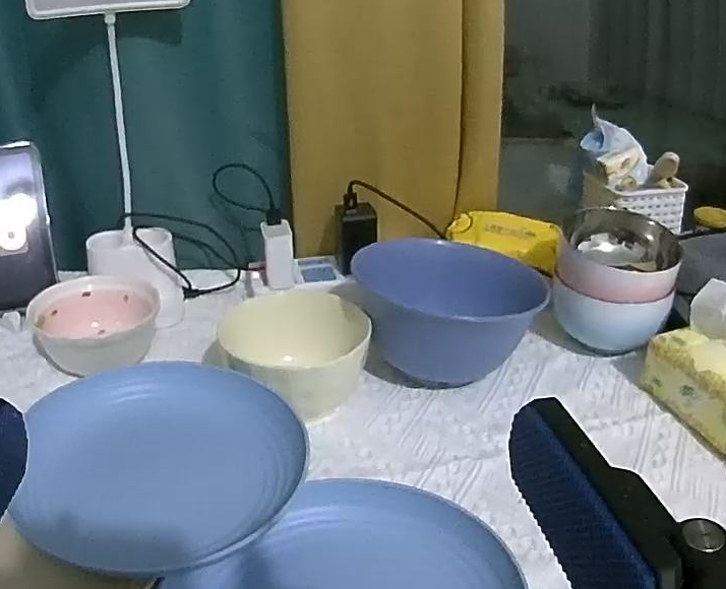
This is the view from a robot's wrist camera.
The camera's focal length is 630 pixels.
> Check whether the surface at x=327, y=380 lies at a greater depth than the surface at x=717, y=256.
No
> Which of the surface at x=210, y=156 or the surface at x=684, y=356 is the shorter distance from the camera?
Pretty sure it's the surface at x=684, y=356.
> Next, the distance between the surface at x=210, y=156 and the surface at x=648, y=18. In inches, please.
The distance is about 35.2 in.
